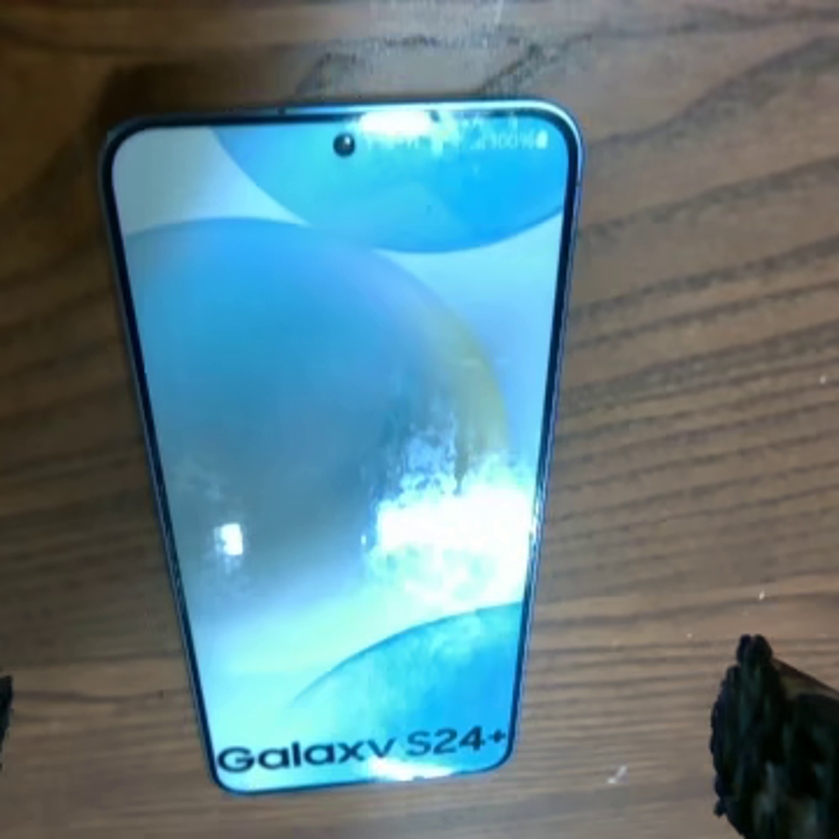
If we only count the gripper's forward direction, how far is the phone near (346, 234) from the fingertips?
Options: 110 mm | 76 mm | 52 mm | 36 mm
52 mm
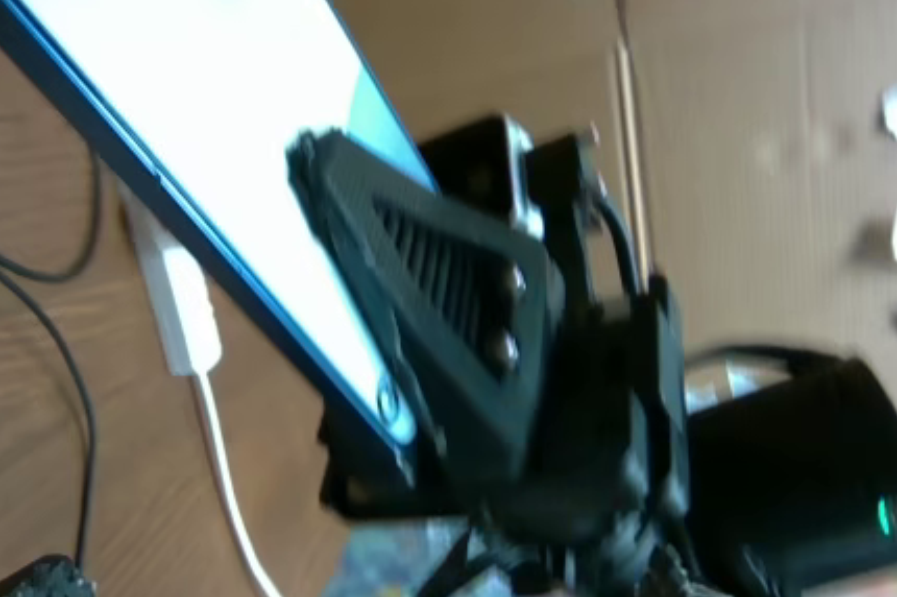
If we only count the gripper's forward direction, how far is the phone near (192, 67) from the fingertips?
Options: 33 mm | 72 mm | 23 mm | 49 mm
49 mm
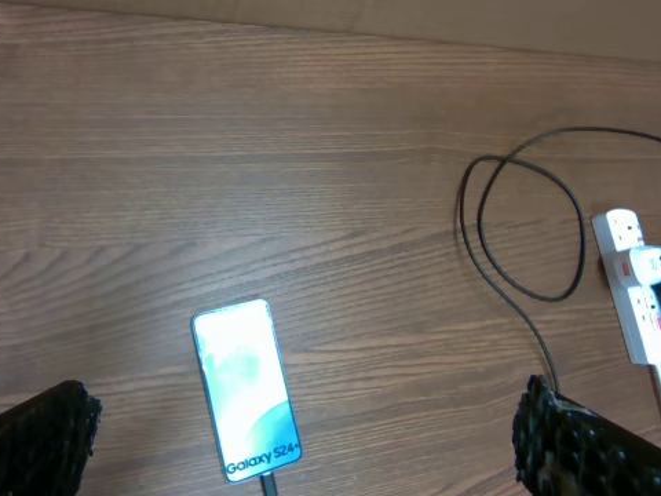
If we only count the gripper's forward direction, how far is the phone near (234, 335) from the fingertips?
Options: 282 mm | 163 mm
282 mm
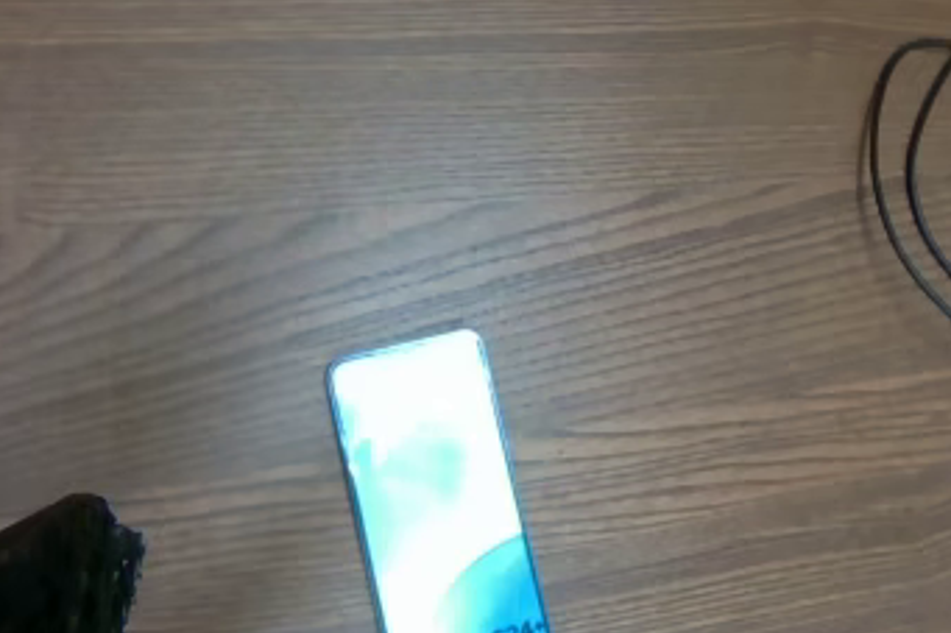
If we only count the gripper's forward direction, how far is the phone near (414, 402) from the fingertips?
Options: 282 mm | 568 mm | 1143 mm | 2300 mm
282 mm
